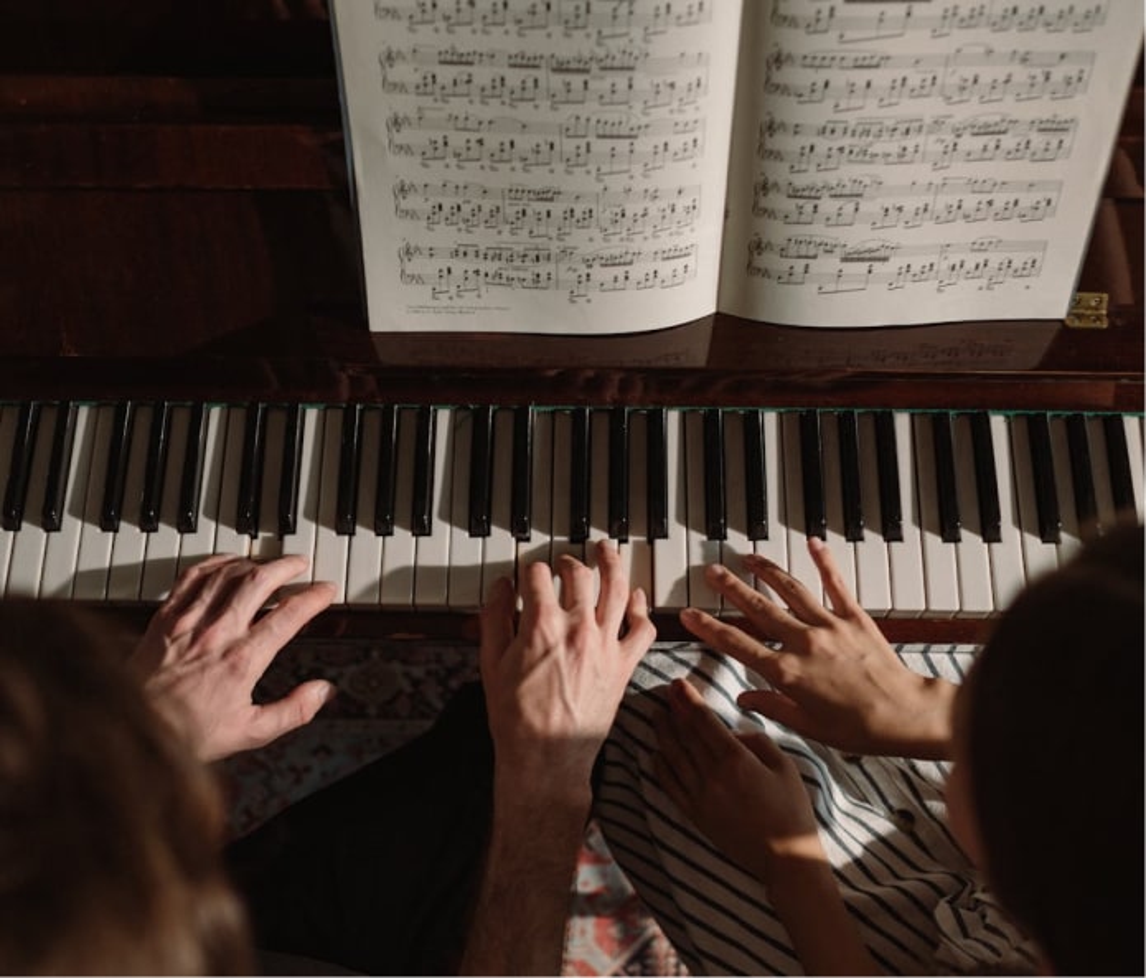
Determine whether the black piano key at (579, 477) is positioned at a distance of less than 60 inches from the camera. (Y/N)
Y
How far does the white piano key at (930, 528) sit from the black piano key at (579, 477) (inches)? A rough figure will do. Use a full sentence.
The straight-line distance between the black piano key at (579, 477) and the white piano key at (930, 528) is 10 inches.
Report the point-to-point distance between the surface at (726, 208) and the surface at (124, 233). In inches, please. A rough figure will do. Use a full sentence.
The vector from the surface at (726, 208) to the surface at (124, 233) has a length of 15 inches.
Say the depth of the white piano key at (930, 528). In inches, please. A rough figure will do. Use a full sentence.
Looking through the camera, the white piano key at (930, 528) is about 43 inches away.
How far into the scene is the surface at (549, 615), counting from the camera (inches)? A rough figure will do. Use a full sentence.
Relative to the camera, the surface at (549, 615) sits at a depth of 42 inches.
Please tell me the depth of the surface at (164, 579) as seen from the camera. In inches, please. A rough figure will do. Use a full sentence.
The surface at (164, 579) has a depth from the camera of 43 inches.
need distance the surface at (164, 579) to the surface at (549, 615)
In inches, please. A rough figure will do. Use a full sentence.
A straight line from the surface at (164, 579) to the surface at (549, 615) would be 10 inches long.
How far is the surface at (726, 208) from where the picture was taken (inches)? A rough figure will do. Use a full sentence.
Looking through the camera, the surface at (726, 208) is about 39 inches away.
